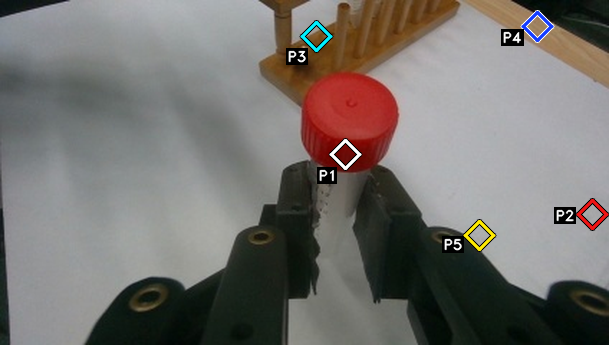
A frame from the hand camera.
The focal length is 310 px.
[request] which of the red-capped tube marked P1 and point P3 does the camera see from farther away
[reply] point P3
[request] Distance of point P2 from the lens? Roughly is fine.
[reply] 22 centimeters
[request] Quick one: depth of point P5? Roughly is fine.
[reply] 21 centimeters
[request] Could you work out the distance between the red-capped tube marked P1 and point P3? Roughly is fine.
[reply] 29 centimeters
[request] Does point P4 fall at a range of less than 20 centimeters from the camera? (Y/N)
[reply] N
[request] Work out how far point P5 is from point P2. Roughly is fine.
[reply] 9 centimeters
